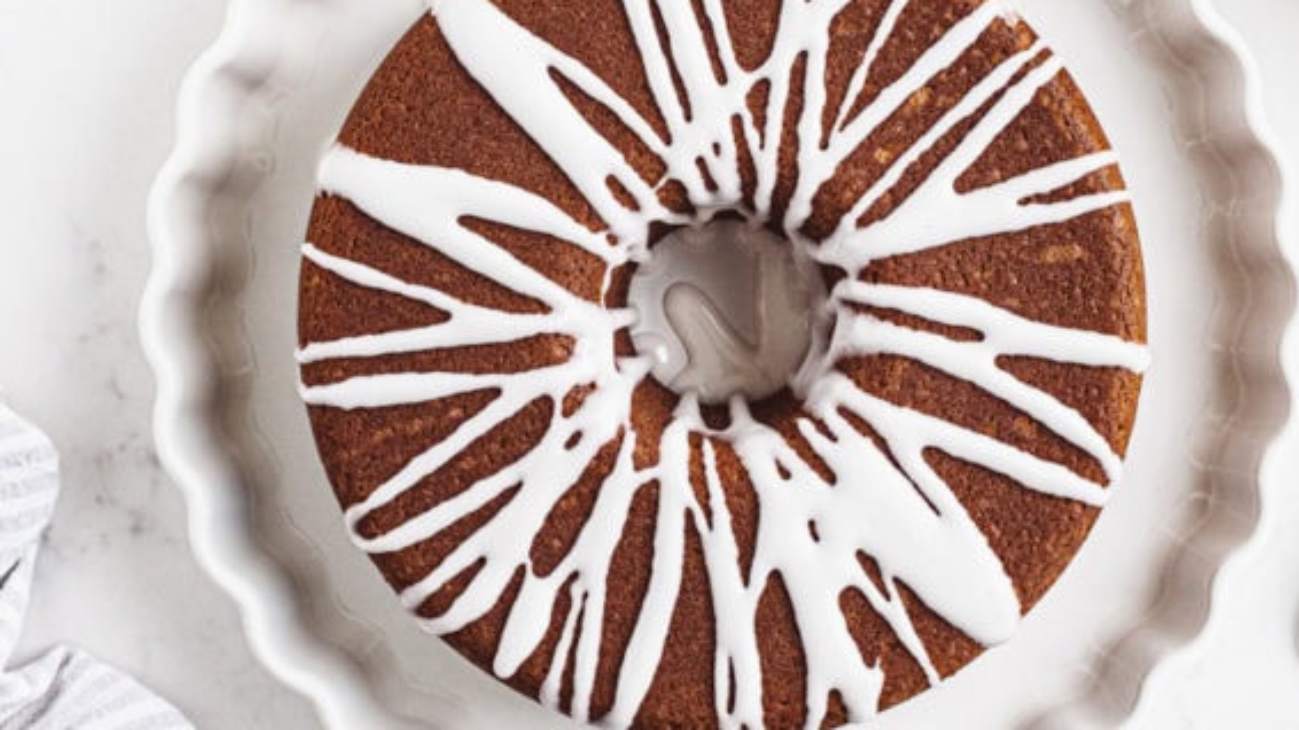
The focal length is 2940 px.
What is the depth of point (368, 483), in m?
0.729
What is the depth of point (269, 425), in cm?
76.9
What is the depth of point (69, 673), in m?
0.761
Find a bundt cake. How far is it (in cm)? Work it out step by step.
Location: (616, 418)
Endpoints: (430, 12), (1008, 632)
Size in pixels = √((1008 - 430)² + (632 - 12)²) = 848 px
Physical size ≈ 21.0 cm
Distance from the camera = focal length · physical size / size in pixels = 2940 · 21.0 / 848 = 72.8 cm
